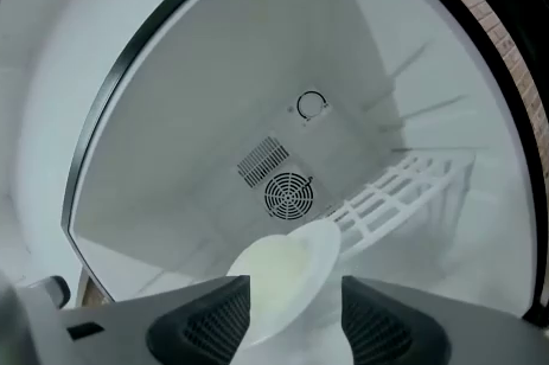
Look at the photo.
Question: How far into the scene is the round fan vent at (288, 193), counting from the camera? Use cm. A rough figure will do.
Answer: approximately 29cm

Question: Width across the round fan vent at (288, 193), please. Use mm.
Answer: approximately 81mm

